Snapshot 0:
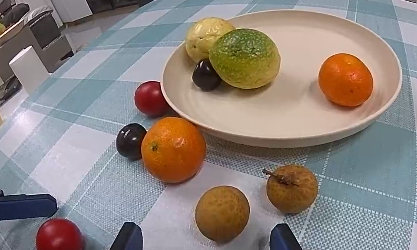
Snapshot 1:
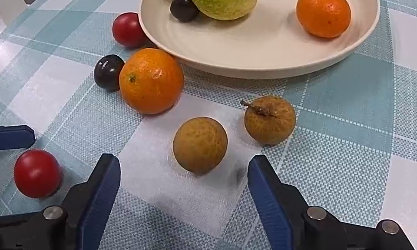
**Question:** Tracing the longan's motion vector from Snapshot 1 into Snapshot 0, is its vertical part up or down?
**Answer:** Down.

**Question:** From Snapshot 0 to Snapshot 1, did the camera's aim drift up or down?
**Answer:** Down.

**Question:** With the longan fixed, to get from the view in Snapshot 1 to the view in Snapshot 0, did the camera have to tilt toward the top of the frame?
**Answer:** Yes.

